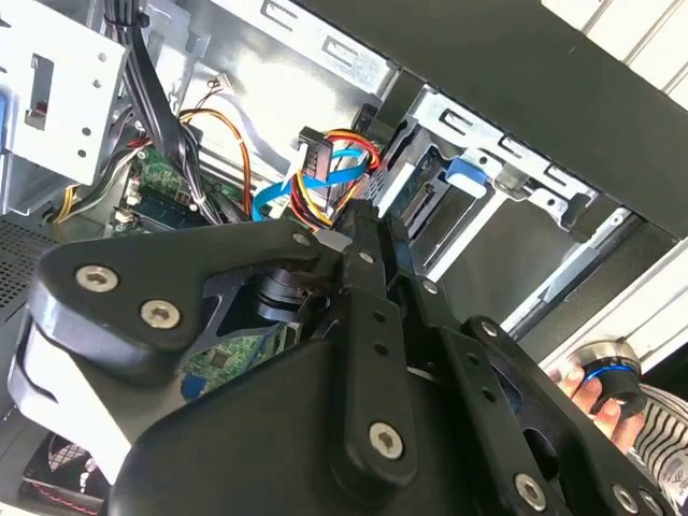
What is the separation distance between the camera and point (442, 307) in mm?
123

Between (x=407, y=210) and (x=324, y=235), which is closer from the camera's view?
(x=324, y=235)

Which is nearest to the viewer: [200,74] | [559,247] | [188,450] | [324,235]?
[188,450]

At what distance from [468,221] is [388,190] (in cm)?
3.8

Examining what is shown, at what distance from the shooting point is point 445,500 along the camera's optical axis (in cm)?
6.6

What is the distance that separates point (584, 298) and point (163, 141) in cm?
20.9

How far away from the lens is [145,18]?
0.573ft

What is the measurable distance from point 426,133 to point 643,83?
81 mm

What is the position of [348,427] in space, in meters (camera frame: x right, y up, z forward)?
(0.001, -0.025, 0.062)

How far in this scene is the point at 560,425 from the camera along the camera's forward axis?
94 mm

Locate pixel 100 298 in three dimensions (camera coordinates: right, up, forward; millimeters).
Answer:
(-38, -7, 66)

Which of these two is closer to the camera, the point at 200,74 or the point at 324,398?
the point at 324,398

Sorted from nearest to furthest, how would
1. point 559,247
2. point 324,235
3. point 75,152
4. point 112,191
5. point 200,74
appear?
point 324,235
point 75,152
point 559,247
point 200,74
point 112,191

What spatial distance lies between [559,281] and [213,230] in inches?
6.11

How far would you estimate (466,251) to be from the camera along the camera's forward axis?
315 mm

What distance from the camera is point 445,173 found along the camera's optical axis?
0.581ft

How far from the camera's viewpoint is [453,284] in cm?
31.3

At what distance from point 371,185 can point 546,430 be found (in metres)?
0.160

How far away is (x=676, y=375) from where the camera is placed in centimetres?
66.1

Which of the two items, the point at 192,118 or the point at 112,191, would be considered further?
the point at 112,191

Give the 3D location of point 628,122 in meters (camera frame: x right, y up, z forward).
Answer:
(0.098, 0.046, 0.144)

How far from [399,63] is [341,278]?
0.075 m

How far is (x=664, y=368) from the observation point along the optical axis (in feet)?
2.176
